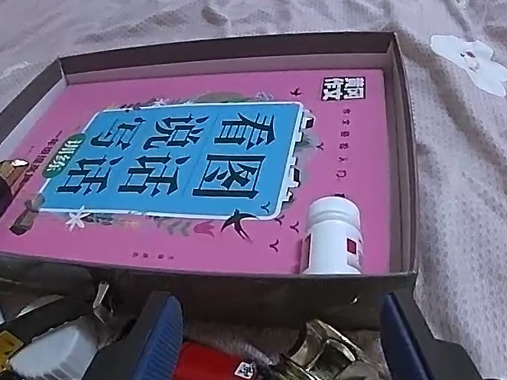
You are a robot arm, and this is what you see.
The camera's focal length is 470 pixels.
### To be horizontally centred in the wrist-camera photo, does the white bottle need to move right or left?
left

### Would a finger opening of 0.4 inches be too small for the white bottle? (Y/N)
Y

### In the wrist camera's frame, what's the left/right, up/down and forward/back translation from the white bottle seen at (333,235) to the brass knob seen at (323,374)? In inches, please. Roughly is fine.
left 0 / down 2 / back 2

